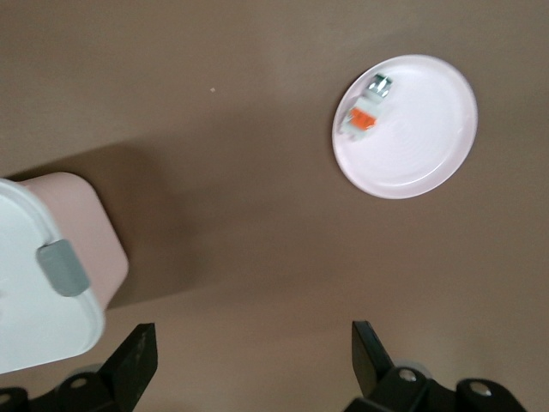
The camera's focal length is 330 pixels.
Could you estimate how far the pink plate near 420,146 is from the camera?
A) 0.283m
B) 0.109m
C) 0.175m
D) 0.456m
D)
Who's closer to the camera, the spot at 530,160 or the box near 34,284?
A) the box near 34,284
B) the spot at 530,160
A)
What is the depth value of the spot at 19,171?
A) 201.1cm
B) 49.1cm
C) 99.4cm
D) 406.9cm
B)
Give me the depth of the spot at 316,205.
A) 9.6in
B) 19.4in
B)
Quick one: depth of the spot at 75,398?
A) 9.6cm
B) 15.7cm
A)
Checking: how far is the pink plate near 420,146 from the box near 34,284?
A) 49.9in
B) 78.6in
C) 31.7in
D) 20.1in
D)
